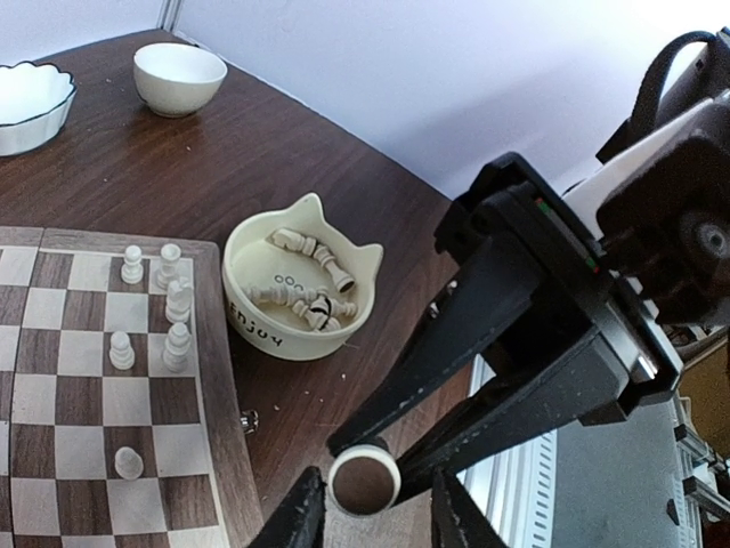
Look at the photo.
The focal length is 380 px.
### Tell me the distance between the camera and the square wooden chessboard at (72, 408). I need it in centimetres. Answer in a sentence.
The camera sees the square wooden chessboard at (72, 408) at a depth of 16.3 cm.

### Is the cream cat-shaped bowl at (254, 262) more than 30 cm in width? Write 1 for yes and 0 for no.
0

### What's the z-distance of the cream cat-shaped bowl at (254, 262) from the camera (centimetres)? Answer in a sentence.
The cream cat-shaped bowl at (254, 262) has a depth from the camera of 31.5 cm.

